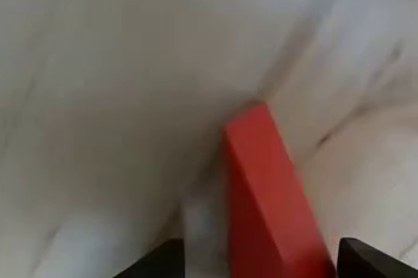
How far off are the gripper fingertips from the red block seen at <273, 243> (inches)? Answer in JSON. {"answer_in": 0.5}
